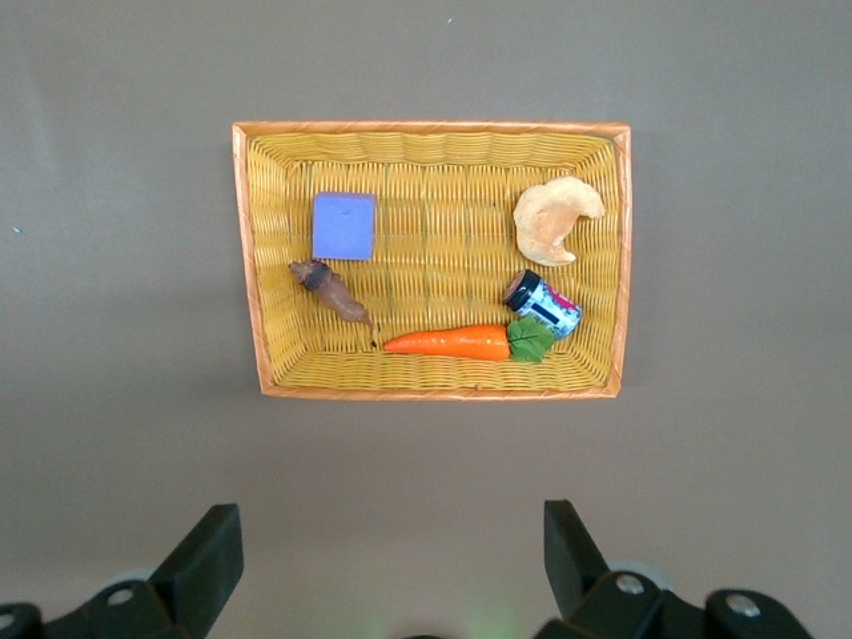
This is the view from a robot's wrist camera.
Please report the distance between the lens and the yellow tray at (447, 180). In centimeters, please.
It's 57 cm away.
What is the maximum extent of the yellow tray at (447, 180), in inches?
Looks like 16 in.
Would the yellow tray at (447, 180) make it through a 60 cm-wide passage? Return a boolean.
true
